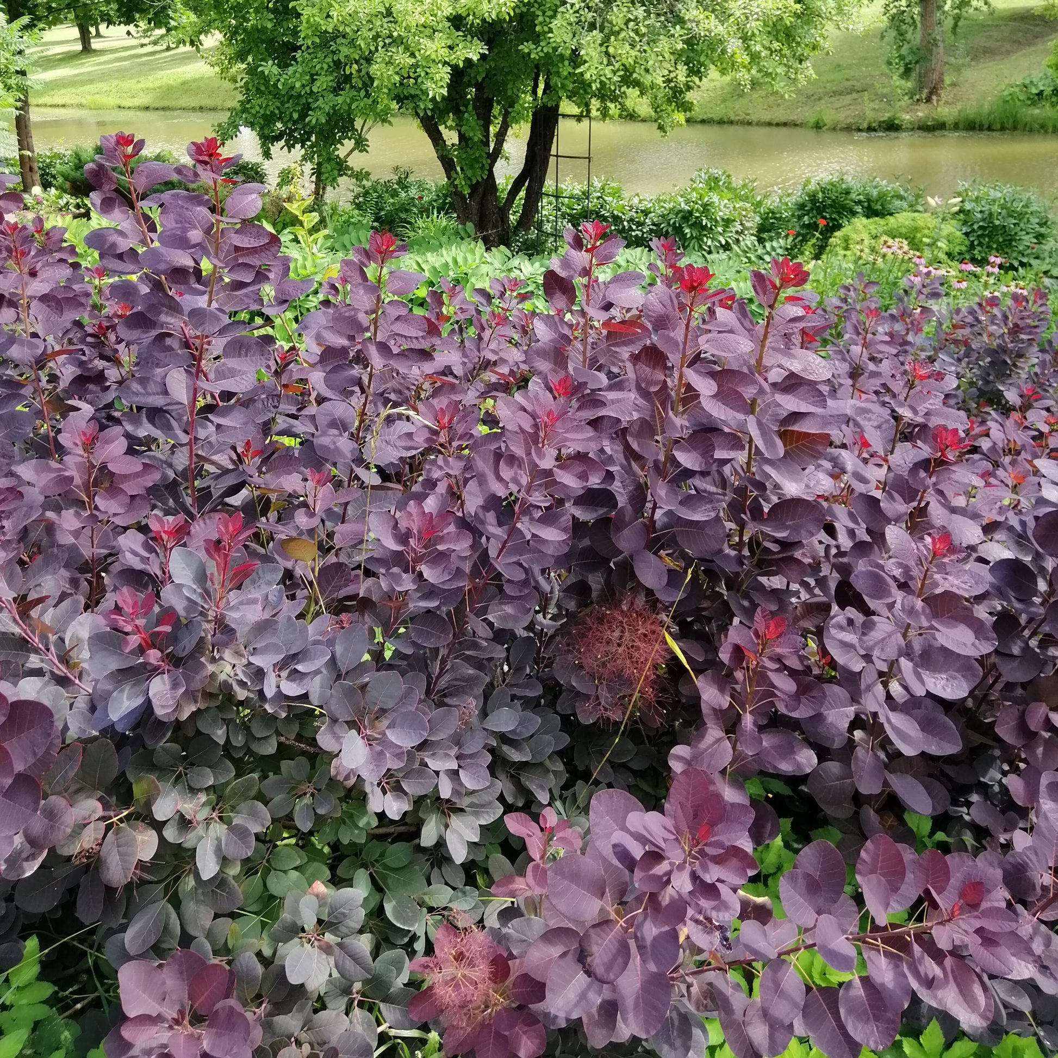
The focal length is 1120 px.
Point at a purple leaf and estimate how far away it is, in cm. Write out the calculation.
Pixel: (642, 999)
Edges: (637, 957), (646, 1038)
Size in pixels = sqrt((646 - 637)^2 + (1038 - 957)^2) = 81 px
True size: about 6.7 cm
Distance from the camera = focal length * true size / size in pixels = 1120 * 6.7 / 81 = 92.6 cm
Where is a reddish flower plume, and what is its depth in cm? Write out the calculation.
Pixel: (621, 658)
Edges: (614, 604), (623, 717)
Size in pixels = sqrt((623 - 614)^2 + (717 - 604)^2) = 113 px
True size: about 10.2 cm
Distance from the camera = focal length * true size / size in pixels = 1120 * 10.2 / 113 = 101.1 cm
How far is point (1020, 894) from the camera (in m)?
0.962
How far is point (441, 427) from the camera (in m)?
1.025
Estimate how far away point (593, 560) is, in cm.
101.5
